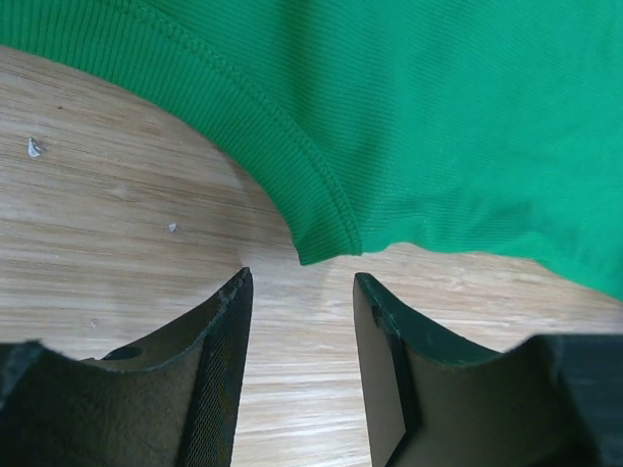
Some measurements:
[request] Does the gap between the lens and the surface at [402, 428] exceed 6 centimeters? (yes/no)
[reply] Yes.
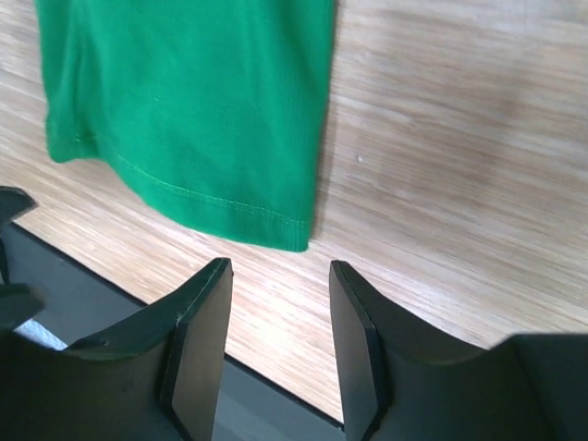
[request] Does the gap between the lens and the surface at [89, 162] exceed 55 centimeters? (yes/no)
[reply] No.
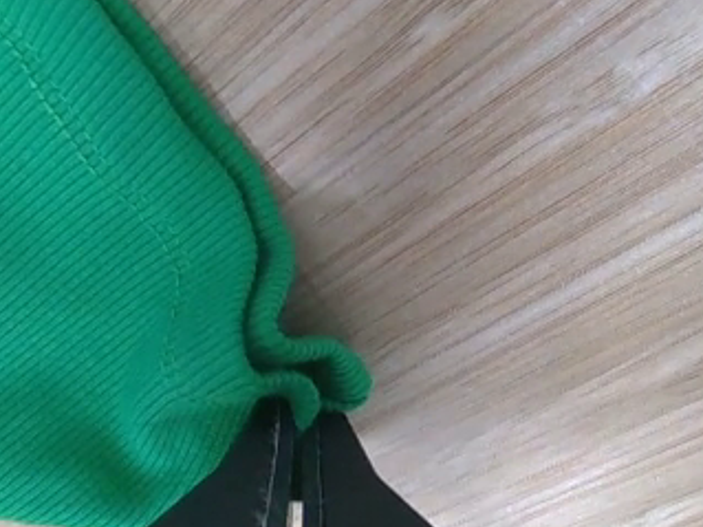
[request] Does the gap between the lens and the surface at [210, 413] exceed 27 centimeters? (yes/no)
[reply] No.
